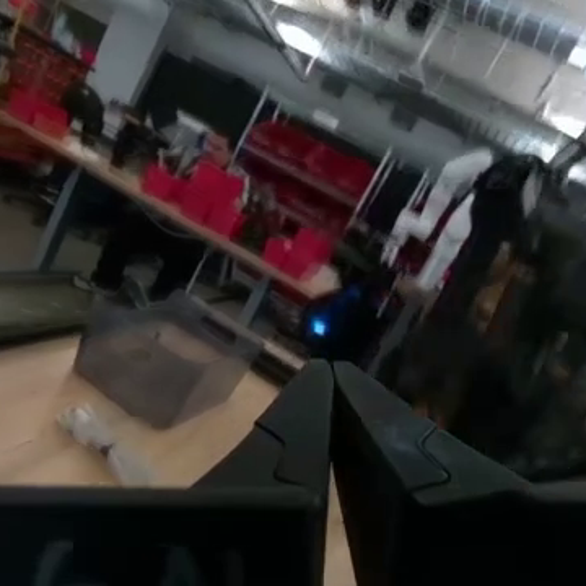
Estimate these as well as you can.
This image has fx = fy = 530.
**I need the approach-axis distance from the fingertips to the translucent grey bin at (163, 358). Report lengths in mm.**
Approx. 356 millimeters.

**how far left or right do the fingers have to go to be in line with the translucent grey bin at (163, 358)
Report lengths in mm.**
Approximately 128 millimeters left.

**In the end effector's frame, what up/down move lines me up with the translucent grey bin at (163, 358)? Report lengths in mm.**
Go 171 millimeters down.

